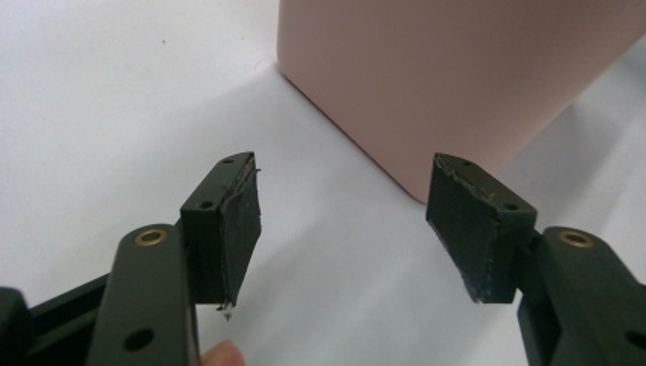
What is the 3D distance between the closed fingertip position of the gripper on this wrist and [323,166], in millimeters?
68

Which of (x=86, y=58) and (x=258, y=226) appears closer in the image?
(x=258, y=226)

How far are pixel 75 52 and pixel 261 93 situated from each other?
0.11 meters

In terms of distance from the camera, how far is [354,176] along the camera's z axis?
176 mm

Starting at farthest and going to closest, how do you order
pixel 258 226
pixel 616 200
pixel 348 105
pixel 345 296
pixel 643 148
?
1. pixel 643 148
2. pixel 616 200
3. pixel 348 105
4. pixel 345 296
5. pixel 258 226

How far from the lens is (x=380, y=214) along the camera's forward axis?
0.17 meters

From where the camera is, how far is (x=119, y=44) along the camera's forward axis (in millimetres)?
201

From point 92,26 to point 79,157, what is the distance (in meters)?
0.11

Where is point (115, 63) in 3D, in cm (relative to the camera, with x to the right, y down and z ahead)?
(-12.1, -7.0, 19.1)

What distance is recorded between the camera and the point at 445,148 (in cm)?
14.4

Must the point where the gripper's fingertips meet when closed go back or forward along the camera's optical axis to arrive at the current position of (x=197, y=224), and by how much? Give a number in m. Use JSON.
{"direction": "back", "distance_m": 0.032}

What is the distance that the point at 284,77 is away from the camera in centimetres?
21.2

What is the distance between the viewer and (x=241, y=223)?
0.09m

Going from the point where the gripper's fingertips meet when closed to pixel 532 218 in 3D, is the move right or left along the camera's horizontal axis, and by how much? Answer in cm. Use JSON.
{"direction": "right", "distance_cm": 4.3}

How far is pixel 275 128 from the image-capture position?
18.5 cm

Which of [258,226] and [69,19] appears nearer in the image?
[258,226]

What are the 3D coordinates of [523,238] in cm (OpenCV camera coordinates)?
(4.7, 1.3, 7.7)

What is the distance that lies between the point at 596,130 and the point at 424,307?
0.700ft

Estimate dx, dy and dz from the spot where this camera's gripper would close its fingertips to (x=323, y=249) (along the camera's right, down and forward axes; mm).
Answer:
(-4, 34, 41)

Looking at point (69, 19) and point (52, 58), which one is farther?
point (69, 19)

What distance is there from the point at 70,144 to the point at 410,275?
16.9cm

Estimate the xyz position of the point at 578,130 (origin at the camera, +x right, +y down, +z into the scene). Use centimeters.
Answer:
(18.7, -3.9, 24.1)

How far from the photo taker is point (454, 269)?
0.507 ft

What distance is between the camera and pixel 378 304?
138 mm

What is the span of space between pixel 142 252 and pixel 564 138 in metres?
0.27

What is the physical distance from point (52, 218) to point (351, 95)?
0.470 ft

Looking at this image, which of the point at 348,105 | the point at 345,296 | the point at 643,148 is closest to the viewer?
the point at 345,296
